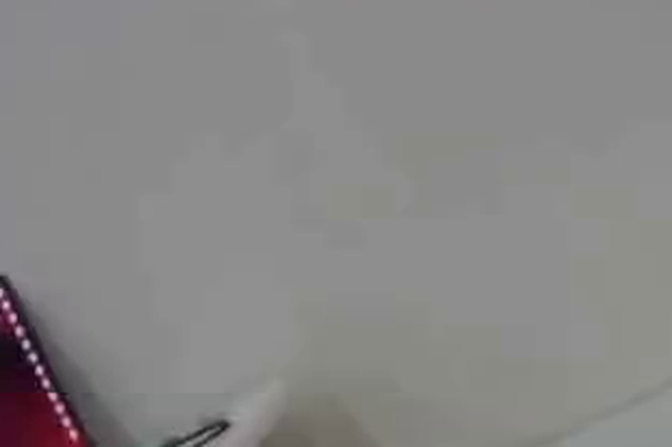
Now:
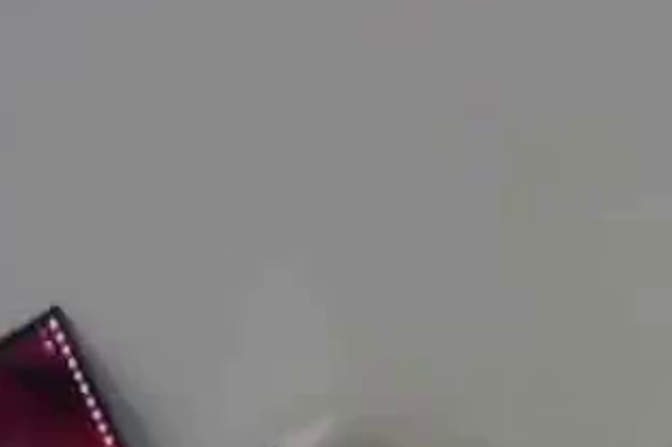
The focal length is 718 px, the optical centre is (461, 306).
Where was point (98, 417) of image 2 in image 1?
[48, 385]
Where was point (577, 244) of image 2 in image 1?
[522, 209]
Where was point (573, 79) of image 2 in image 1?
[516, 45]
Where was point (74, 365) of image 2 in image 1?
[22, 334]
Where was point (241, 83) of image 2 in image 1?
[185, 47]
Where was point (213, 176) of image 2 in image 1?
[159, 142]
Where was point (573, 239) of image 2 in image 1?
[518, 204]
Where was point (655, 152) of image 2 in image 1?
[597, 119]
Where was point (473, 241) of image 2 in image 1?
[420, 207]
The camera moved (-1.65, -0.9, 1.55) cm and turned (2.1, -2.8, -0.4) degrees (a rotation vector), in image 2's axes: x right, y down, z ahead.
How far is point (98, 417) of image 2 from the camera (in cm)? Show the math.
Match in image 1: (48, 385)
Lens distortion: small
With the camera's turn undone = (48, 385) rotated by (-2.1, 2.8, 0.4) degrees = (91, 407)
Disparity in y = 407 - 417 = -10 px
Pixels from centre = 407 - 306 = 101 px
Depth = (focal length × move down - pixels from centre × move ahead) / disparity = (718 × (-0.9) - 101 × 1.55) / (-10) = (-646.2 - 156.55) / (-10) = -802.75 / (-10) = 80.3 cm
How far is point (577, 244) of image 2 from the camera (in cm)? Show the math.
Match in image 1: (522, 209)
Lens distortion: small
With the camera's turn undone = (522, 209) rotated by (-2.1, 2.8, 0.4) degrees = (558, 236)
Disparity in x = 558 - 577 = -19 px
Pixels from centre = 558 - 461 = 97 px
Depth = (focal length × move right - pixels from centre × move ahead) / disparity = (718 × (-1.65) - 97 × 1.55) / (-19) = (-1184.7 - 150.35) / (-19) = -1335.05 / (-19) = 70.3 cm
